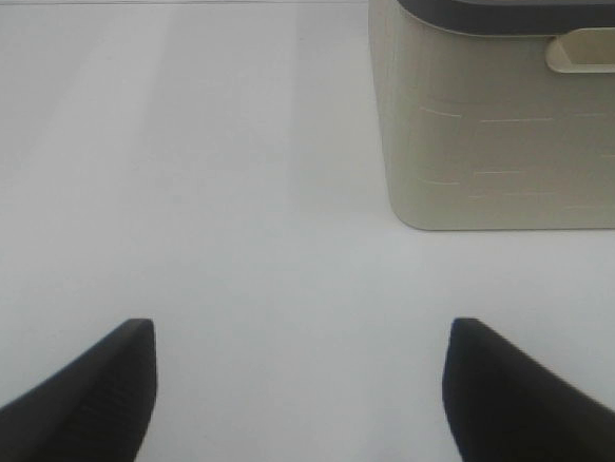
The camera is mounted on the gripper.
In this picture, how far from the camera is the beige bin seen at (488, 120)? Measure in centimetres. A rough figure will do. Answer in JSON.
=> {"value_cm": 31}
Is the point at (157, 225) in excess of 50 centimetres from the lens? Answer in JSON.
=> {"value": false}
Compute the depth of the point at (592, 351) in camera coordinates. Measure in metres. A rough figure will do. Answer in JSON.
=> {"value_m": 0.34}
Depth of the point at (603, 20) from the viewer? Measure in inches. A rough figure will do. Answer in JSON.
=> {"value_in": 10}
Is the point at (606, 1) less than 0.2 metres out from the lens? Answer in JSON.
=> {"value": false}
